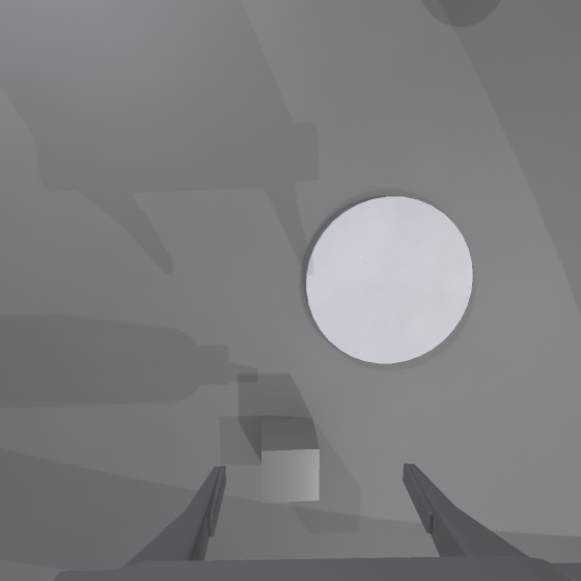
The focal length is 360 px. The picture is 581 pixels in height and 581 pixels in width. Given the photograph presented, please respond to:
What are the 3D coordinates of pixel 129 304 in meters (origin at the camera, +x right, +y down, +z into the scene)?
(-0.082, 0.007, 0.183)

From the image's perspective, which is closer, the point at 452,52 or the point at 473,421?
the point at 452,52

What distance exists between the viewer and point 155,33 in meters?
0.163

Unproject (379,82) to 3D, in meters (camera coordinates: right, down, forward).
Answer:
(0.042, -0.100, 0.172)

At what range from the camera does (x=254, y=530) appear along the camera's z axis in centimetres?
21.0

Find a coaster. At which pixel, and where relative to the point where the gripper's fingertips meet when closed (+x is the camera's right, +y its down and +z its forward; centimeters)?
(389, 279), offset (4.2, -7.1, 5.5)

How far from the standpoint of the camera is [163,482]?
20.1 centimetres

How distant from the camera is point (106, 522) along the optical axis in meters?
0.203

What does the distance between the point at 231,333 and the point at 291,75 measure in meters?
0.129

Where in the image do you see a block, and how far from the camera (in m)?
(289, 461), 0.172 m

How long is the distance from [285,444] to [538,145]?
0.196 meters

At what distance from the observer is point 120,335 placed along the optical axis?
18.6 cm

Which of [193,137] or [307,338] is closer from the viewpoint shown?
[193,137]

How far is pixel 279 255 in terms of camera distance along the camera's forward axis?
0.601 ft

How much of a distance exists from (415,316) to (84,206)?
0.175 metres

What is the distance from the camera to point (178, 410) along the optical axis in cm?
19.4

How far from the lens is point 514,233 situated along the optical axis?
0.188 metres

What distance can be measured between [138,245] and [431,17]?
177 millimetres

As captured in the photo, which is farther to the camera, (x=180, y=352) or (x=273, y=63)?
(x=180, y=352)
